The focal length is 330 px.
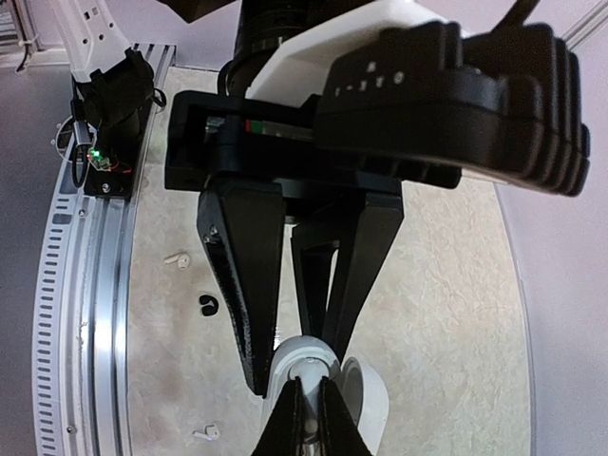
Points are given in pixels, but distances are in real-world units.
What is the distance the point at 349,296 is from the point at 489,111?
0.089 meters

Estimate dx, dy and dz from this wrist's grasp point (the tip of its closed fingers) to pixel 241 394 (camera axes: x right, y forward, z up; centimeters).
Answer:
(-7.8, 25.6, -14.9)

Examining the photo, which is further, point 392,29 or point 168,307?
point 168,307

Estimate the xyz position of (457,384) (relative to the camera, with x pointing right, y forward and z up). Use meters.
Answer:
(0.249, 0.448, -0.258)

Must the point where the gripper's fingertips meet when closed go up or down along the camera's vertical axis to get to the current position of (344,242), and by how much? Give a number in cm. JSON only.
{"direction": "up", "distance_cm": 4.7}

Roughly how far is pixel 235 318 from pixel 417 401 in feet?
1.360

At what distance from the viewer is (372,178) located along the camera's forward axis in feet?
0.371

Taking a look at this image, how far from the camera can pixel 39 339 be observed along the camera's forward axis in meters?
0.283

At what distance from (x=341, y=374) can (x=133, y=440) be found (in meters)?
0.345

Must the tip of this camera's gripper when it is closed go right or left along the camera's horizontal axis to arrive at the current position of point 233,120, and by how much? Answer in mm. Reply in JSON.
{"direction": "left", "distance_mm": 24}

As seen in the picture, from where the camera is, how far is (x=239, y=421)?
0.336 meters

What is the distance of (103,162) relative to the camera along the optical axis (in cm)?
35.0

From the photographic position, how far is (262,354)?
10.6 cm

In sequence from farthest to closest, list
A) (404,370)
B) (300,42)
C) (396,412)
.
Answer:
(404,370) > (396,412) > (300,42)

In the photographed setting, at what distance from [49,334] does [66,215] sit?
6.16 inches

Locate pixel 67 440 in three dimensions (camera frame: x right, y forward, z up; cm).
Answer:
(-28.1, 25.2, -25.2)

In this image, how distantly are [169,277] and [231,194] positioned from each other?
0.323 metres

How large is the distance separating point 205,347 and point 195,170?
1.007 feet

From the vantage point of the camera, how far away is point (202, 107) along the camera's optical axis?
9.4 centimetres

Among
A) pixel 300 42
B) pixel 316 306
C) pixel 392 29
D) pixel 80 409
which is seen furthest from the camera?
pixel 80 409

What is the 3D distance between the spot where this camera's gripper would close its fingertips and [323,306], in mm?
53

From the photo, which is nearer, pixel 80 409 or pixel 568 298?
pixel 80 409

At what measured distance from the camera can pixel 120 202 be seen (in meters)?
0.381

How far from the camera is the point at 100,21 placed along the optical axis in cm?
23.7

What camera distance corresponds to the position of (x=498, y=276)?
22.14 inches

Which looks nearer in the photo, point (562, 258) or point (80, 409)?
point (80, 409)

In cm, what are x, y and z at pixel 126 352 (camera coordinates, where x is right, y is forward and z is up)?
(-21.0, 32.1, -14.8)
